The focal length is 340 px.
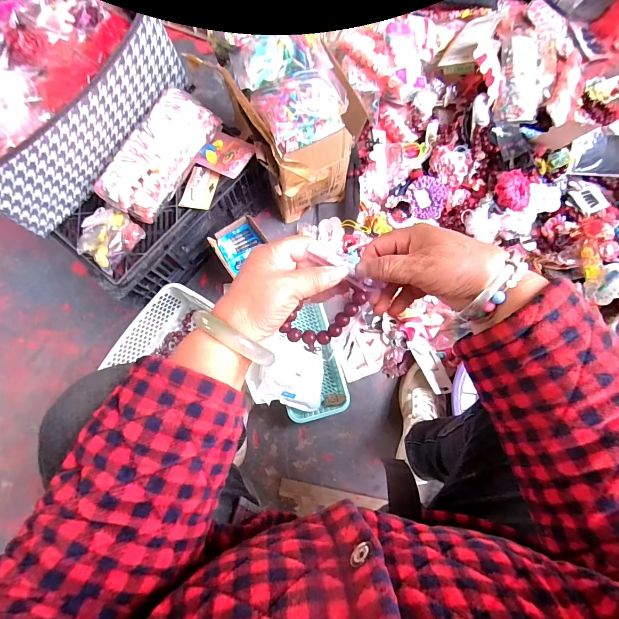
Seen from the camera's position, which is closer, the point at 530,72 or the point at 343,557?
the point at 343,557

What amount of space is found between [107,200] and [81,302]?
0.345m

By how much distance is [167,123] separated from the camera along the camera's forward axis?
57.1 cm

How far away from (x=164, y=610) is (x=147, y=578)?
3.3 centimetres

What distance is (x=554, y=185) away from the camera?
2.718 ft

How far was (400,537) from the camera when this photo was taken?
0.226m

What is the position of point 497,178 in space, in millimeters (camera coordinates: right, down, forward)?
(448, -313, 799)

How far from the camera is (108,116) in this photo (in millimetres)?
533

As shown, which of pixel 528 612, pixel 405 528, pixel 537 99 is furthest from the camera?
pixel 537 99

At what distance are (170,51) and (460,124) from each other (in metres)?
0.645

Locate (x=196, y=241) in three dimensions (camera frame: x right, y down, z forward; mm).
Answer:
(-237, -144, 705)

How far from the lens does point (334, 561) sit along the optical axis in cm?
20.5

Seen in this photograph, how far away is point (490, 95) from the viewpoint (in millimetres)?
798

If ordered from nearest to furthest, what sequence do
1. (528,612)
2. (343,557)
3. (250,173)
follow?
(528,612) < (343,557) < (250,173)

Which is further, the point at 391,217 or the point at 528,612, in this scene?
the point at 391,217

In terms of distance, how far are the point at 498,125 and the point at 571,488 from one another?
82.6 centimetres

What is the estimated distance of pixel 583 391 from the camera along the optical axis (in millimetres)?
218

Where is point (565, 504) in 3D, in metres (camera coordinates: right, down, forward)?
(0.177, 0.135, 0.232)

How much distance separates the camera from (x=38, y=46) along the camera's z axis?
0.503 meters

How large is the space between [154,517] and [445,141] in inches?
36.29

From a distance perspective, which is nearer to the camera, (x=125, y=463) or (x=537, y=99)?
(x=125, y=463)

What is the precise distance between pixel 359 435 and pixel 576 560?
0.495 m

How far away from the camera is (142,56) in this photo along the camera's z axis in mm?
521
